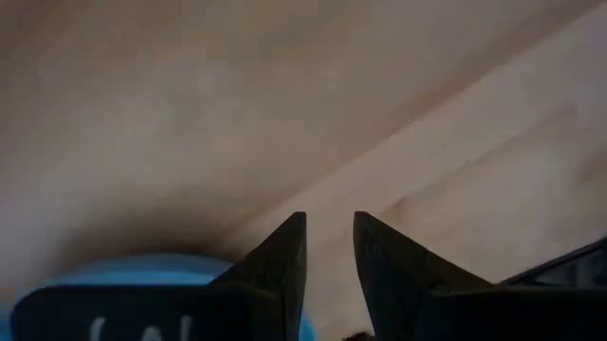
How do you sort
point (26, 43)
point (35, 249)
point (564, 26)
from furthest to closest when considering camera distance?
point (35, 249)
point (564, 26)
point (26, 43)

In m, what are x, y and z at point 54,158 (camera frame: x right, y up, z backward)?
(-0.115, 0.007, -0.138)

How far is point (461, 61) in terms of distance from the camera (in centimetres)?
13.9

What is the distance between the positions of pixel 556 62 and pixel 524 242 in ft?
0.50

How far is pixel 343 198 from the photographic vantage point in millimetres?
181

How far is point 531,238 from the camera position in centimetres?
23.7

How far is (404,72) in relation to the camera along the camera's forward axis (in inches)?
5.44

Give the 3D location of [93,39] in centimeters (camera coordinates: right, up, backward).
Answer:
(-7.8, 4.9, -11.2)

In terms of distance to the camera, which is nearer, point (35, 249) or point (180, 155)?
point (180, 155)

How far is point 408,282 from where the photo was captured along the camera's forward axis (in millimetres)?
62

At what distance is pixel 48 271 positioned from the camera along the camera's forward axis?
0.18m

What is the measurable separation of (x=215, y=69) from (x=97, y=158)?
0.236ft

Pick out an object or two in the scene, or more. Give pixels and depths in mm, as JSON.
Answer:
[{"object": "bright blue plate", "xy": [143, 270], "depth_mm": 156}]

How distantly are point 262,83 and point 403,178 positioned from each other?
0.321ft

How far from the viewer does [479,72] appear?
5.65 inches

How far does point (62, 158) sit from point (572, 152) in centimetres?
27.9

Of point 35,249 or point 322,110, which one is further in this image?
point 35,249

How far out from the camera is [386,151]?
16.4 cm
